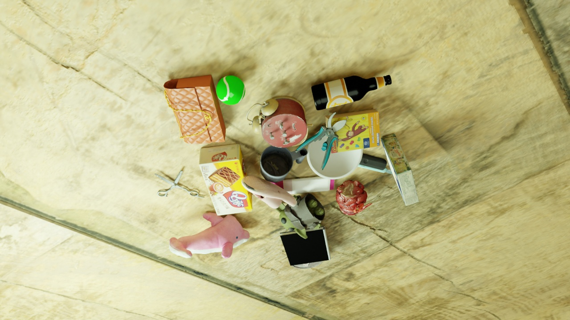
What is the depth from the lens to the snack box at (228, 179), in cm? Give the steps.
Opposite edges: (217, 145), (232, 214)
Real span across the line of sight: about 19.8 cm
Span in pixels = sqrt((232 - 217)^2 + (214 - 145)^2) = 71 px
Focal length: about 410 px
Depth = focal length * real span / span in pixels = 410 * 19.8 / 71 = 114.3 cm
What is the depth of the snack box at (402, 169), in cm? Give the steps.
Opposite edges: (386, 135), (414, 203)
Real span across the line of sight: about 20.1 cm
Span in pixels = sqrt((414 - 386)^2 + (203 - 135)^2) = 74 px
Depth = focal length * real span / span in pixels = 410 * 20.1 / 74 = 111.4 cm
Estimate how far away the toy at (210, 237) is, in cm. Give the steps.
Opposite edges: (170, 238), (248, 239)
Real span across the line of sight: about 24.7 cm
Span in pixels = sqrt((248 - 170)^2 + (239 - 238)^2) = 78 px
Depth = focal length * real span / span in pixels = 410 * 24.7 / 78 = 129.8 cm
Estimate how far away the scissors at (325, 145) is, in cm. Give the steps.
Opposite edges: (335, 112), (321, 169)
Real span across the line of sight: about 14.5 cm
Span in pixels = sqrt((335 - 321)^2 + (169 - 112)^2) = 59 px
Depth = focal length * real span / span in pixels = 410 * 14.5 / 59 = 100.8 cm
